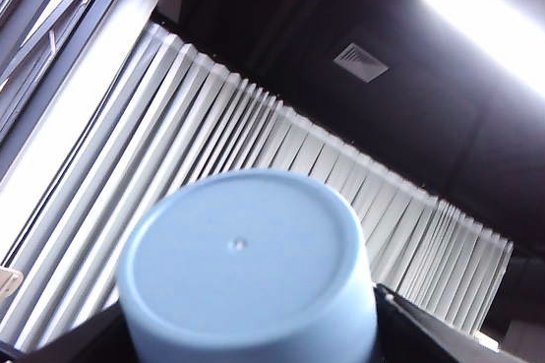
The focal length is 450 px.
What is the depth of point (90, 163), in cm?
318.2
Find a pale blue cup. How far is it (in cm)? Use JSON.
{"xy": [248, 297], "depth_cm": 9.0}
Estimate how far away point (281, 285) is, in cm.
9.1
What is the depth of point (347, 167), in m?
3.68
